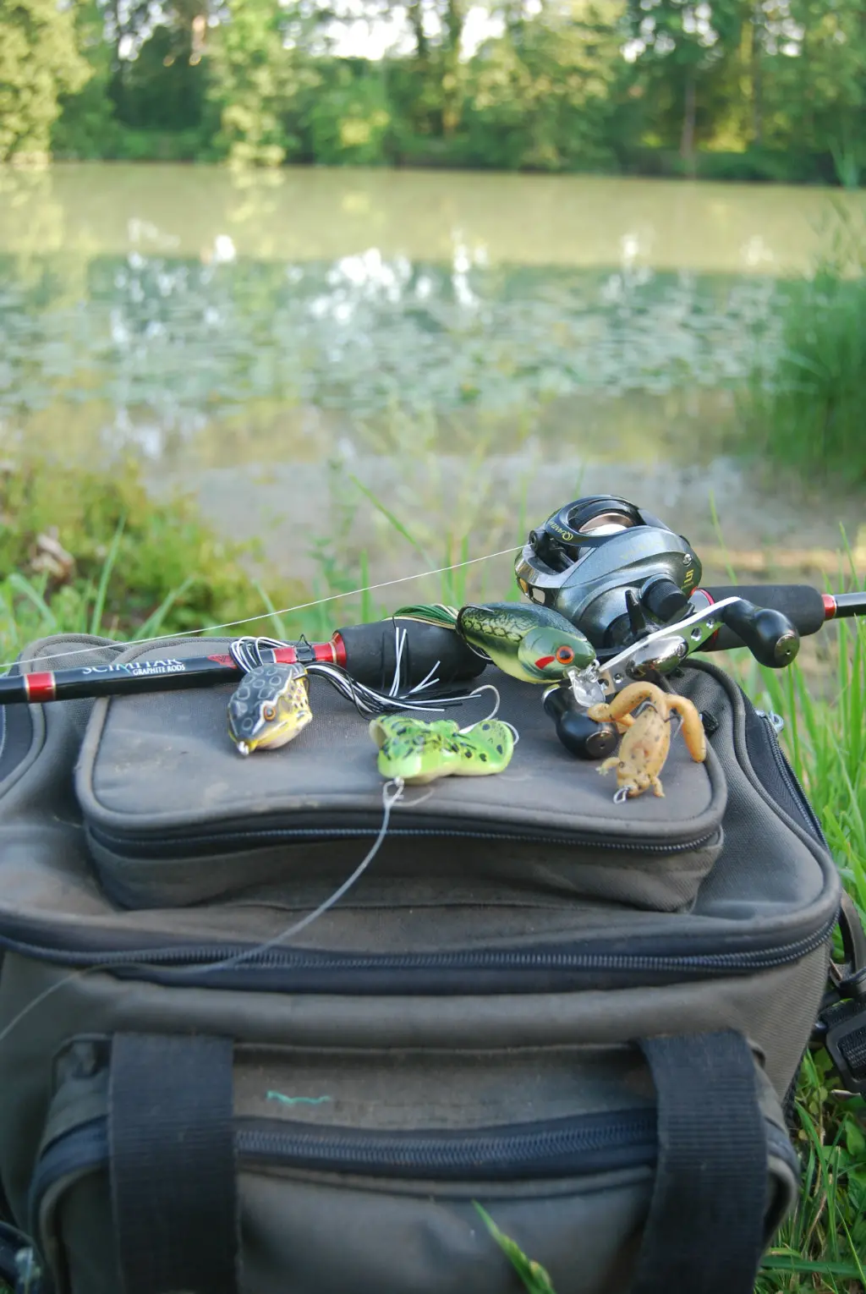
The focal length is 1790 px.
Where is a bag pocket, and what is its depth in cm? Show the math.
Position in the image: (334, 796)
Edges: (75, 781), (717, 827)
Size in the image = sqrt((717 - 75)^2 + (827 - 781)^2) = 644 px
Real size: about 20.9 cm
Depth = focal length * real size / size in the image = 1790 * 20.9 / 644 = 58.1 cm
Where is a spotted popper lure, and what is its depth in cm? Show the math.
Position in the image: (514, 638)
Edges: (402, 607), (594, 659)
Size in the image = sqrt((594 - 402)^2 + (659 - 607)^2) = 199 px
Real size: about 7.1 cm
Depth = focal length * real size / size in the image = 1790 * 7.1 / 199 = 63.9 cm
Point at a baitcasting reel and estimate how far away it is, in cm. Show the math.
Position in the image: (637, 608)
Edges: (515, 572), (797, 649)
Size in the image = sqrt((797 - 515)^2 + (649 - 572)^2) = 292 px
Real size: about 10.9 cm
Depth = focal length * real size / size in the image = 1790 * 10.9 / 292 = 66.8 cm
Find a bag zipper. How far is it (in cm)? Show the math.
Position in the image: (408, 1148)
Edges: (41, 1159), (786, 1143)
Size in the image = sqrt((786 - 41)^2 + (1159 - 1143)^2) = 745 px
Real size: about 22.6 cm
Depth = focal length * real size / size in the image = 1790 * 22.6 / 745 = 54.3 cm
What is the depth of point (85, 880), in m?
0.590
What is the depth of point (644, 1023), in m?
0.559
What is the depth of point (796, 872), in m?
0.602
